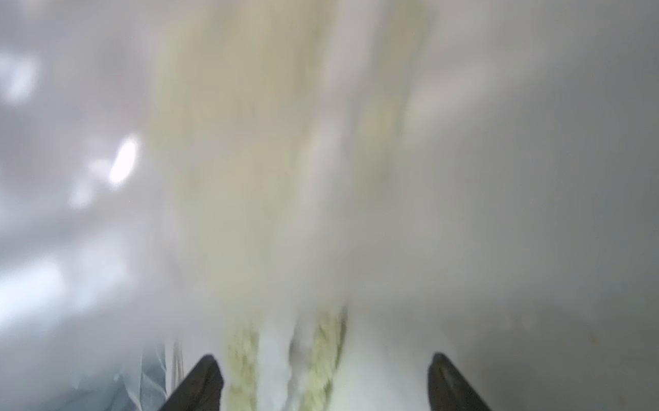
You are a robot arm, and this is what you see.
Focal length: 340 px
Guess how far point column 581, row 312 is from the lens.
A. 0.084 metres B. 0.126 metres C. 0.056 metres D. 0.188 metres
A
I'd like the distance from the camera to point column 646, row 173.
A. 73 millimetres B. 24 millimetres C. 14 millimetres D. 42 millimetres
A
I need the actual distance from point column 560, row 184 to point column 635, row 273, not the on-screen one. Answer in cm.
2.2 centimetres
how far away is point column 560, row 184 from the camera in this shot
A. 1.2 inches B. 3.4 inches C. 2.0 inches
B
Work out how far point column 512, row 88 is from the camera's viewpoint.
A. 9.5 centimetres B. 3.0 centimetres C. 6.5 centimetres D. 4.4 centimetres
A
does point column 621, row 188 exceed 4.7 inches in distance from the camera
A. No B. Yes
A
